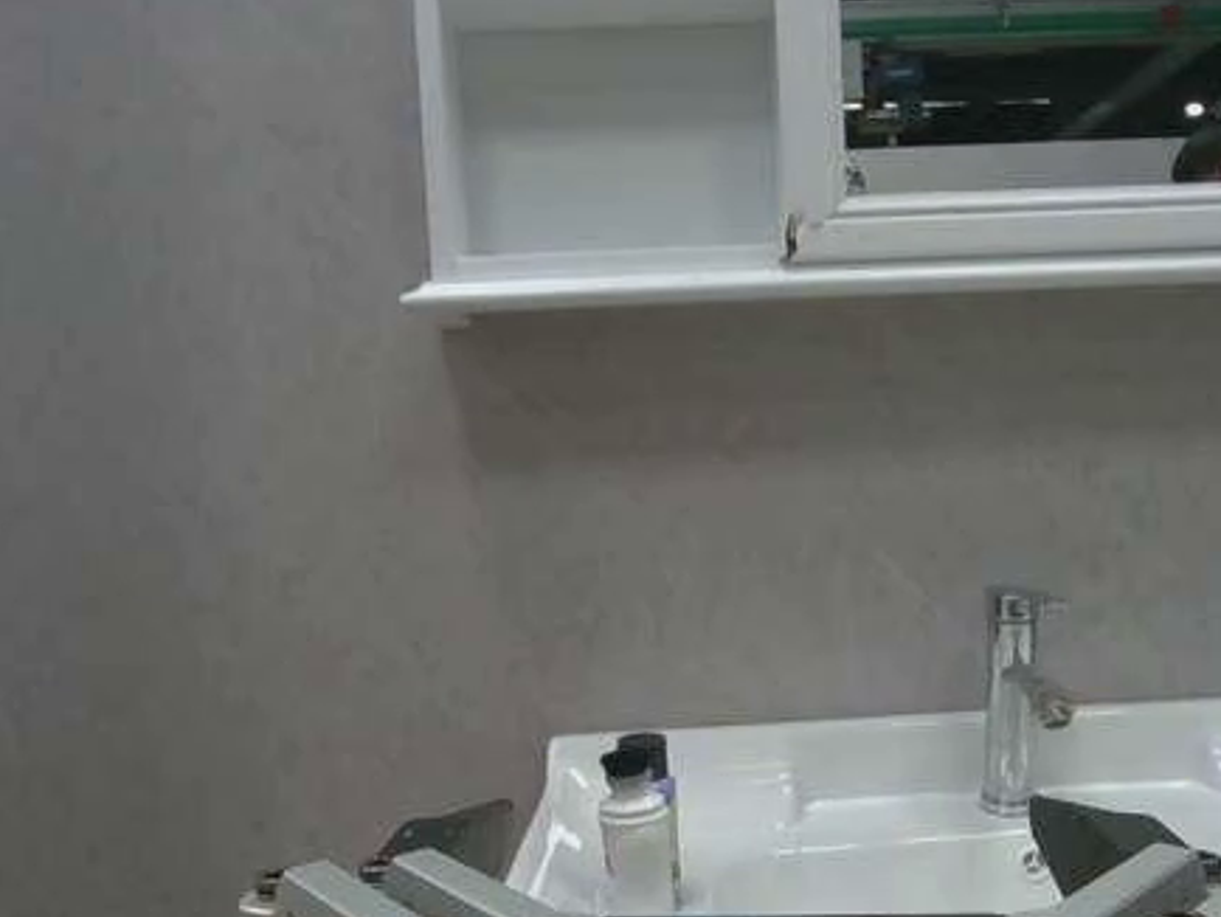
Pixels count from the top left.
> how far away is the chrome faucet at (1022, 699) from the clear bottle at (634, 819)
About 432 millimeters.
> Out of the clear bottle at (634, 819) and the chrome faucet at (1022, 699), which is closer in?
The clear bottle.
